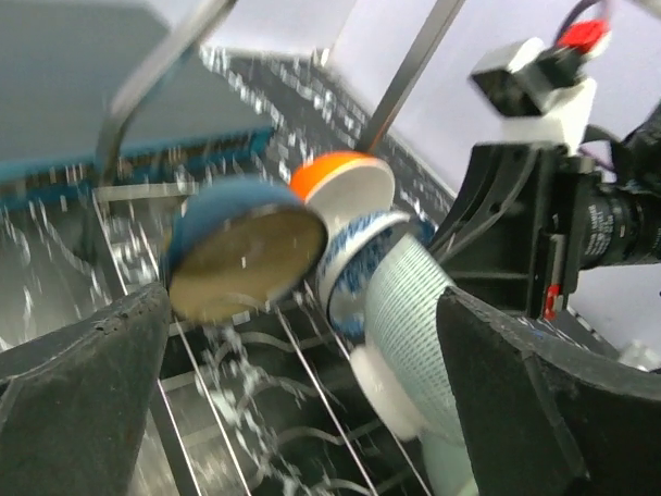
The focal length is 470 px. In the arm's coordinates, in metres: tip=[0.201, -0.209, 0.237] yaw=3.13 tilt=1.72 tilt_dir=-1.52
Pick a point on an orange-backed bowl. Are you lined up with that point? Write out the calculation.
Orange-backed bowl: at (345, 185)
Spot straight below the gripper: below the image
Offset right in the image ≈ 0.081 m
Offset up in the image ≈ 0.238 m
Image right, in the arm's axes = (cos(yaw), sin(yaw)) = (cos(3.13), sin(3.13)) = (-1.000, 0.012)
Image up, in the arm's axes = (-sin(yaw), cos(yaw)) = (-0.012, -1.000)
Move = offset right × image right + offset up × image up = 0.081 × (-1.000, 0.012) + 0.238 × (-0.012, -1.000) = (-0.084, -0.237) m
Goal = tip + move = (0.201, -0.209) + (-0.084, -0.237) = (0.117, -0.446) m
Distance to move = √((-0.084)² + (-0.237)²) = 0.251 m
Lined up (within 0.02 m)? 0.251 ≥ 0.02, so no
